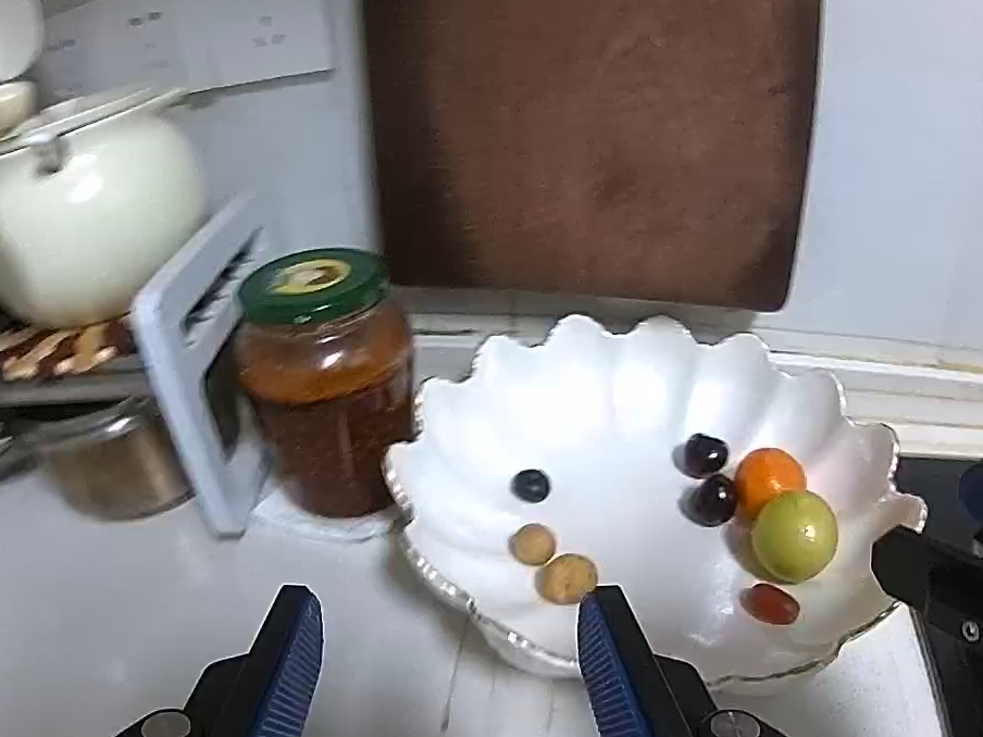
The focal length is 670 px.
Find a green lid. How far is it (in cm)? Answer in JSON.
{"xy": [326, 283], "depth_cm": 33.9}
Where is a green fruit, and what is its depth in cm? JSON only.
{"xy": [797, 524], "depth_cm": 30.5}
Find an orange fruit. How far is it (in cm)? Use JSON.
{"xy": [768, 470], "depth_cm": 34.4}
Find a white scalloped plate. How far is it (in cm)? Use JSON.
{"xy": [598, 411], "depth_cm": 43.3}
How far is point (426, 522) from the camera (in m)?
0.328
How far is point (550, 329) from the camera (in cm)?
43.5
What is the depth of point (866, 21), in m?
0.289
